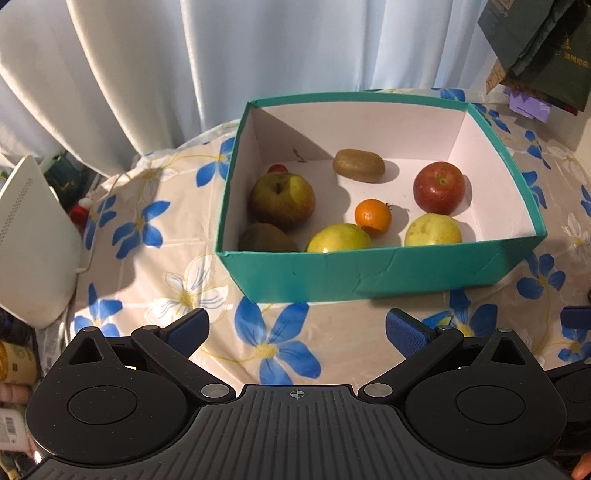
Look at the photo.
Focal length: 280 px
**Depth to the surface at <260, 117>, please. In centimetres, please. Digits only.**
30.5

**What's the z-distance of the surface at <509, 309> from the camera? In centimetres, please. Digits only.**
23.9

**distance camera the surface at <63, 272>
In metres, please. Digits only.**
0.289

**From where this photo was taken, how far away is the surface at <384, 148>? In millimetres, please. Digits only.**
346

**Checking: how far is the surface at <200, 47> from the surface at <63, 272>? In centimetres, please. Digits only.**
37.8

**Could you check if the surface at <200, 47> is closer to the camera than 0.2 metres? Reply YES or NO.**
NO

